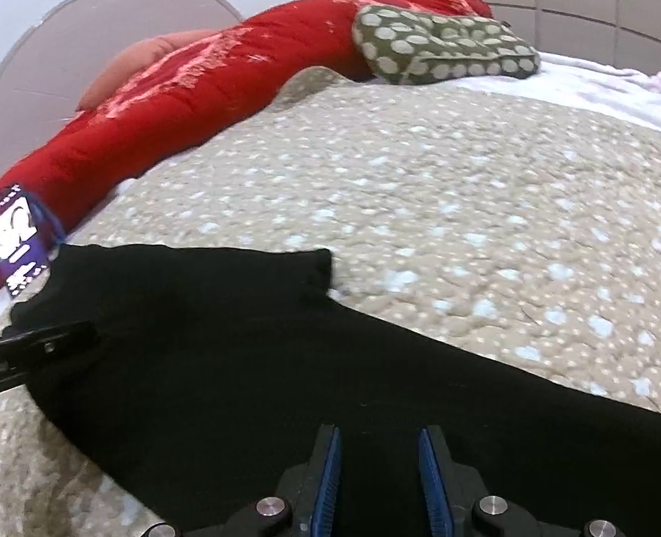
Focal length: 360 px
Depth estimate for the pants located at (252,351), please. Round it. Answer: 0.16 meters
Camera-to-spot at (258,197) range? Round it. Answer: 0.32 meters
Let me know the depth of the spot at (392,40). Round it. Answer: 0.57 meters
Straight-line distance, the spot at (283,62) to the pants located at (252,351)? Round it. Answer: 0.59 meters
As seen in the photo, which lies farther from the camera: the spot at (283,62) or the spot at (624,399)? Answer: the spot at (283,62)
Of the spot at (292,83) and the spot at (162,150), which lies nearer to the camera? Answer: the spot at (162,150)
